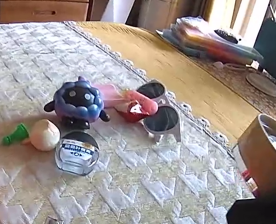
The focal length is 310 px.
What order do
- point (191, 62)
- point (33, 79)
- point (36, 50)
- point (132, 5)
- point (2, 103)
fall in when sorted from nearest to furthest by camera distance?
point (2, 103) → point (33, 79) → point (36, 50) → point (191, 62) → point (132, 5)

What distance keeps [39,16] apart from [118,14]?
0.48m

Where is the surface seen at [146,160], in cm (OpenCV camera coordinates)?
(0.9, 4.8, 30.5)

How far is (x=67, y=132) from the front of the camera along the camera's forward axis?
30.8 cm

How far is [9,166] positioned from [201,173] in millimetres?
191

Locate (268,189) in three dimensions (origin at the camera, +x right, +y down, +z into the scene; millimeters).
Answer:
(62, 32, 131)

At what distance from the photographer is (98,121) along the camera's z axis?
0.34 metres

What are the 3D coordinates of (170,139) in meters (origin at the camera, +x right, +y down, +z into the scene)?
(0.038, 0.030, 0.353)

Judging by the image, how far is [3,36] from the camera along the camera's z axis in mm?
508

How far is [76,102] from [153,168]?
3.86 inches

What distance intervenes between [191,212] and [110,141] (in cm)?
11.1

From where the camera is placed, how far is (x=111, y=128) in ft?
1.10

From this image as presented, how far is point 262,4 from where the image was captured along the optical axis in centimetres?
182.3

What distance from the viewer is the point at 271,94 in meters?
0.63

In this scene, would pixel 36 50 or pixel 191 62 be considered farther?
pixel 191 62

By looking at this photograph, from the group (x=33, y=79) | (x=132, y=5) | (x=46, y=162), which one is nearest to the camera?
(x=46, y=162)

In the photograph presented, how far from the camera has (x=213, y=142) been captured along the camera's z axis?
1.226 ft

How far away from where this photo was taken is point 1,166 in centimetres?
24.4

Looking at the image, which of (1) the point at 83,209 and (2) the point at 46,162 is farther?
(2) the point at 46,162

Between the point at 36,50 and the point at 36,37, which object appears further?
the point at 36,37

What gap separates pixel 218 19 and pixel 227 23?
81 millimetres

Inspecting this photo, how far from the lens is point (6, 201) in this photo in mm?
213

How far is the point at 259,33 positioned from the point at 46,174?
670mm
